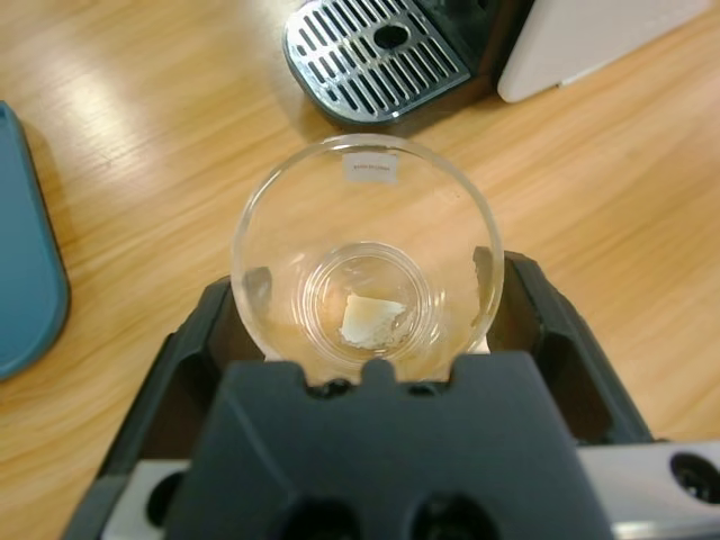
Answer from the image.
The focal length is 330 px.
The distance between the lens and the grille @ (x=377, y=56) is 169 mm.
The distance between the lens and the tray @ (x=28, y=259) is 167 mm.
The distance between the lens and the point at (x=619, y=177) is 187 mm.
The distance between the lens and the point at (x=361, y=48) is 170 mm.
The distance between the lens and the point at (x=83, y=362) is 160 mm.
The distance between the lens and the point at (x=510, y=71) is 167 mm.
